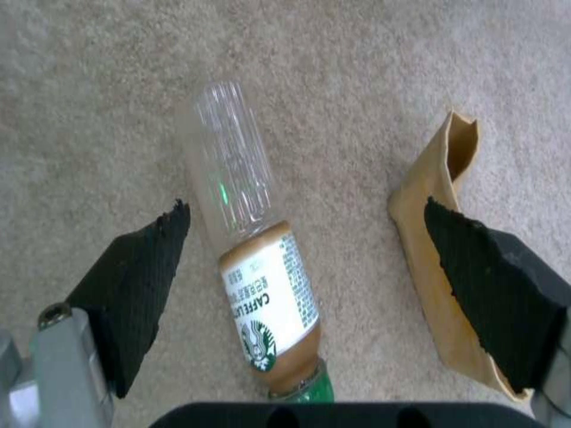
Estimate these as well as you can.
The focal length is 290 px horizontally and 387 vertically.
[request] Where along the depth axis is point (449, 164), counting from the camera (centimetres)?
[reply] The depth of point (449, 164) is 25.2 cm.
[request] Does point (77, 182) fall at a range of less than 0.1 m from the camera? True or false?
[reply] false
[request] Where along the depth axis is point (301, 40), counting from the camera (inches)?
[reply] From the viewpoint of this photo, point (301, 40) is 10.7 in away.
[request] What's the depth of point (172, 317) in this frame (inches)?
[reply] The z-distance from the camera to point (172, 317) is 7.3 in.
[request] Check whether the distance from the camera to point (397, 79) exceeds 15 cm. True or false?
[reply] true
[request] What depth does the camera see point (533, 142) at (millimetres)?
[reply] From where the picture was taken, point (533, 142) is about 408 mm away.
